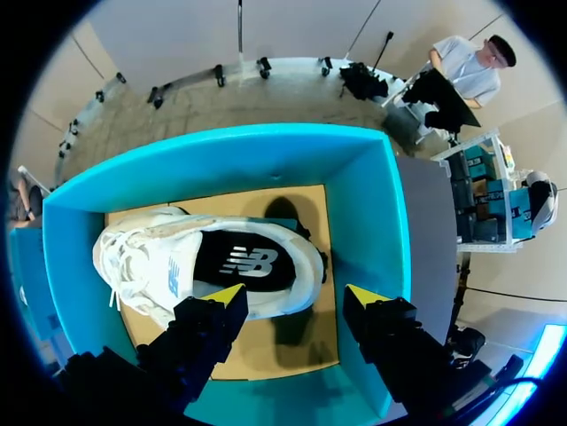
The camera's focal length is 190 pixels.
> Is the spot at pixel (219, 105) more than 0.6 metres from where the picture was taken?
yes
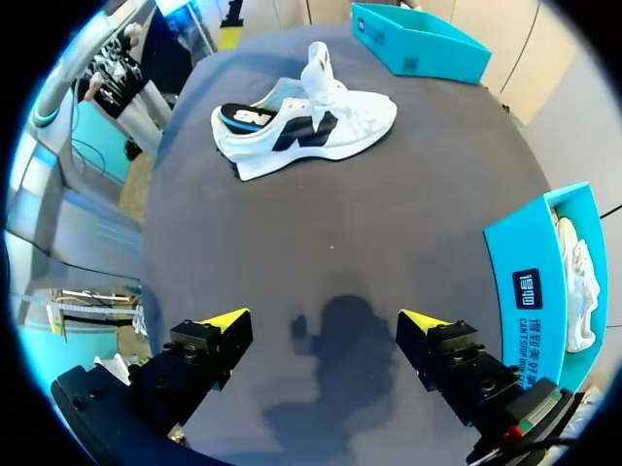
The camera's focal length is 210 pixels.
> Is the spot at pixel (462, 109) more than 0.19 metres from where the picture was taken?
yes
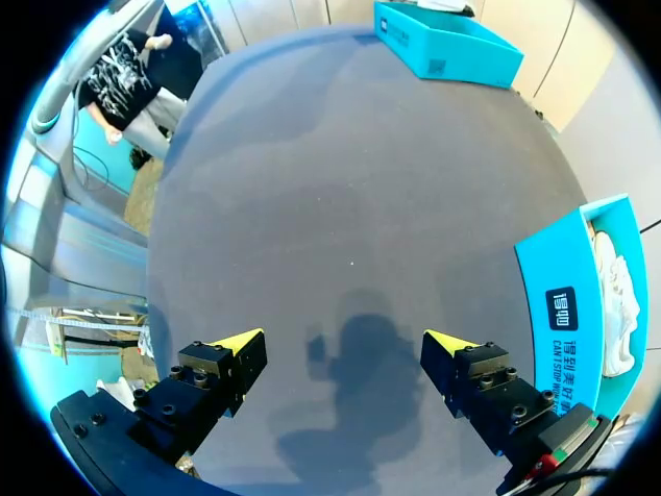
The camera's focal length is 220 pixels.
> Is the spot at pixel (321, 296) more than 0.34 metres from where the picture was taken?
no
